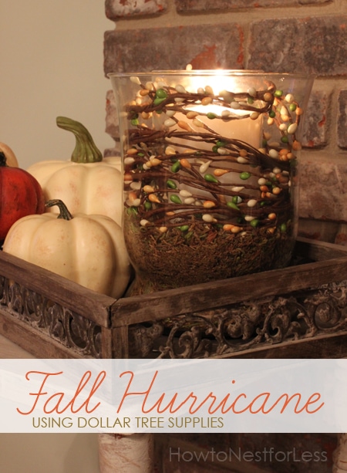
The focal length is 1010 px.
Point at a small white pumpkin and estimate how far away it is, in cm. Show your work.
Pixel: (82, 177)
Opposite edges: (56, 119), (121, 224)
Size in the image = √((121 - 56)² + (224 - 119)²) = 123 px
Actual size ≈ 12.3 cm
Distance = focal length · actual size / size in the image = 1010 · 12.3 / 123 = 101.0 cm
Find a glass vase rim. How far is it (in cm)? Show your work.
Pixel: (214, 73)
Opposite edges: (108, 73), (314, 75)
Size in the image = √((314 - 108)² + (75 - 73)²) = 206 px
Actual size ≈ 17.0 cm
Distance = focal length · actual size / size in the image = 1010 · 17.0 / 206 = 83.3 cm
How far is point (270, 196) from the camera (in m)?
0.868
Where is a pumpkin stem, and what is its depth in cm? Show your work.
Pixel: (81, 141)
Opposite edges: (63, 116), (95, 162)
Size in the image = √((95 - 63)² + (162 - 116)²) = 56 px
Actual size ≈ 5.8 cm
Distance = focal length · actual size / size in the image = 1010 · 5.8 / 56 = 104.6 cm
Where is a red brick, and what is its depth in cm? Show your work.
Pixel: (175, 48)
Opposite edges: (104, 51), (243, 45)
Size in the image = √((243 - 104)² + (51 - 45)²) = 139 px
Actual size ≈ 15.6 cm
Distance = focal length · actual size / size in the image = 1010 · 15.6 / 139 = 113.4 cm
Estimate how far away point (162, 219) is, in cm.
86.3
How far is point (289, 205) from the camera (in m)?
0.895
